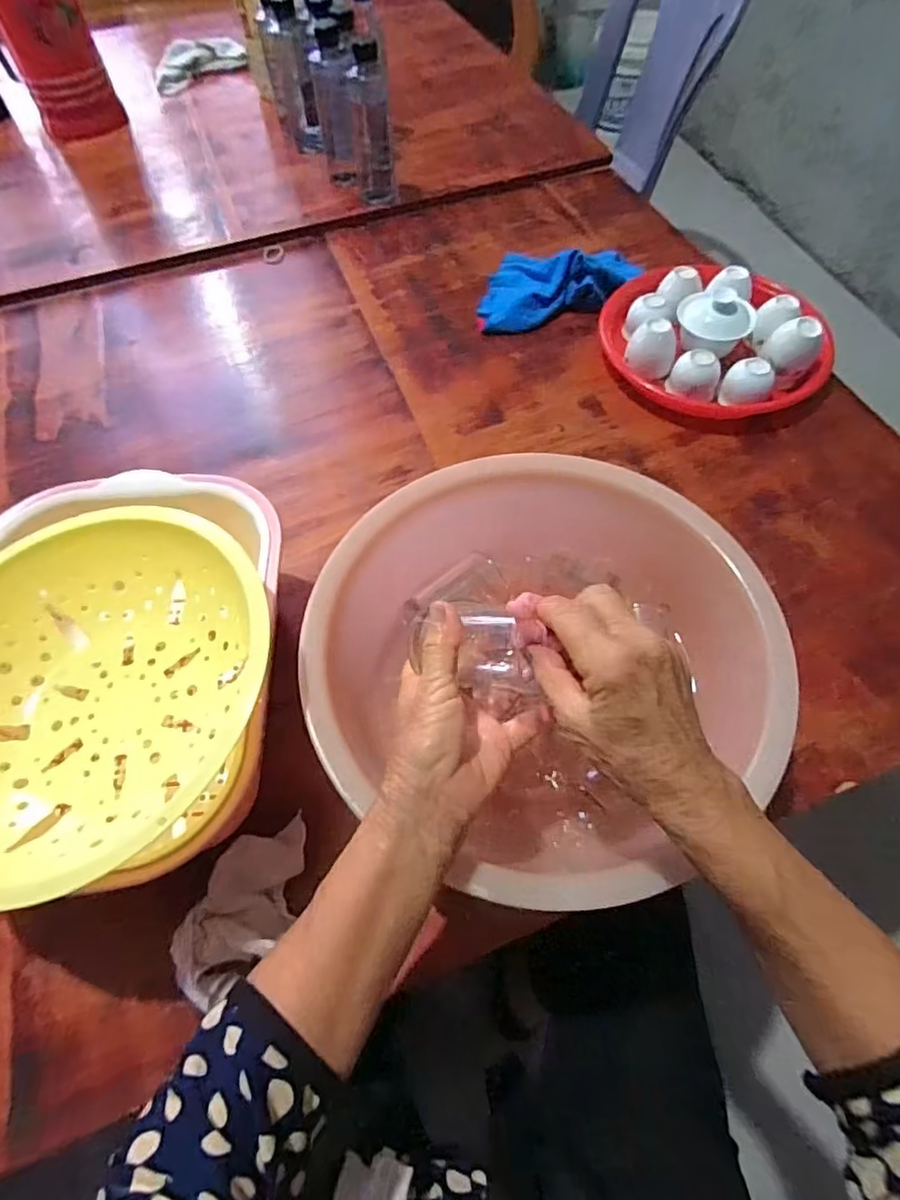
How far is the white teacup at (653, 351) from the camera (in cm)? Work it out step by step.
Edge pixels: (652, 320), (652, 382)
Real size ≈ 6.9 cm
Size in the image = 382 - 320 = 62 px
Focal length ≈ 600 px
Depth = focal length × real size / size in the image = 600 × 6.9 / 62 = 66.8 cm
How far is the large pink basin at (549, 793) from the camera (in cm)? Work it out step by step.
Edge pixels: (297, 681), (797, 681)
Real size ≈ 38.0 cm
Size in the image = 797 - 297 = 500 px
Depth = focal length × real size / size in the image = 600 × 38.0 / 500 = 45.6 cm
